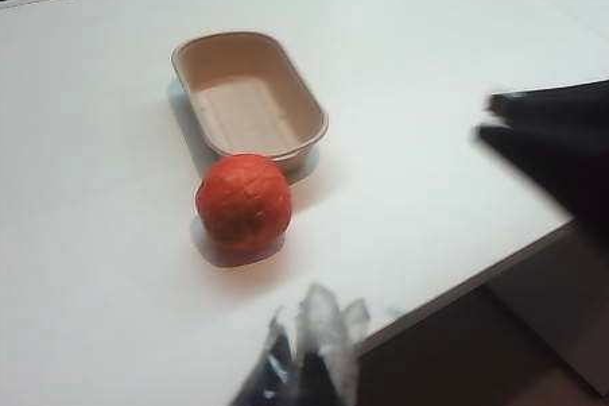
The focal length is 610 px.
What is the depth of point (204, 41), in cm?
62.5
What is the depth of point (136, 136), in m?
0.58
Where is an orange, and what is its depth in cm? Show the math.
Pixel: (243, 193)
Opposite edges: (222, 159), (266, 246)
Apparent span = sqrt((266 - 222)^2 + (246 - 159)^2) = 97 px
Real span ≈ 7.5 cm
Distance from the camera = focal length * real span / apparent span = 610 * 7.5 / 97 = 47.2 cm
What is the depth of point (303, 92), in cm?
58.9
